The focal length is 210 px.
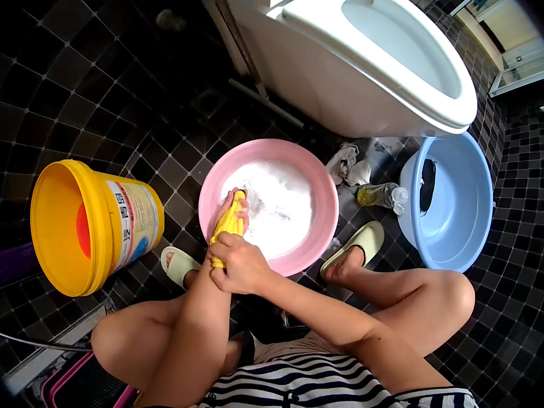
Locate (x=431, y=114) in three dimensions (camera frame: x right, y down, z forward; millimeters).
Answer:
(274, -154, 256)

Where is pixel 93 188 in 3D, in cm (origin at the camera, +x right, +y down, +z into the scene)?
(-34.5, -3.2, 29.4)

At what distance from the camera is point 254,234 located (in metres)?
0.613

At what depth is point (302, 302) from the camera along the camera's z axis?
30.7 cm

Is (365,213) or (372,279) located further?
(365,213)

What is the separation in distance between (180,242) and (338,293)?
2.123 ft

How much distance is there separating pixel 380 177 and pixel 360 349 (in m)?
0.590

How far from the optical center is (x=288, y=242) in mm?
625

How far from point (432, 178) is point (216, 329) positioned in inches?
35.36

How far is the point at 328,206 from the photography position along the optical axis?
1.817ft

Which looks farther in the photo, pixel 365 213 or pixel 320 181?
pixel 365 213

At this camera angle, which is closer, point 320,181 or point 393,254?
point 320,181

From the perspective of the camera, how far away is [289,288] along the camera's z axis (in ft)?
1.061

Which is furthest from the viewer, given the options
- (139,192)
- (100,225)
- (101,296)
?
(101,296)

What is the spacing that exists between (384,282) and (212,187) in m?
0.468

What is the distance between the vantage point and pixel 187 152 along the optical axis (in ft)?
2.049

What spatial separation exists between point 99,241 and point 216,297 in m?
0.249

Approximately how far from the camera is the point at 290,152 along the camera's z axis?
1.733 ft

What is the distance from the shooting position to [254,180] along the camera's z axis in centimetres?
60.0

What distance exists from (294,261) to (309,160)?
27.7 centimetres

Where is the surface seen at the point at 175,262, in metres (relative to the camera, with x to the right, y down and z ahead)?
(-0.301, 0.183, 0.590)

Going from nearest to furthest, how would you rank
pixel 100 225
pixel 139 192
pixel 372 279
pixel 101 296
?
1. pixel 100 225
2. pixel 372 279
3. pixel 139 192
4. pixel 101 296

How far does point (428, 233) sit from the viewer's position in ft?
2.173
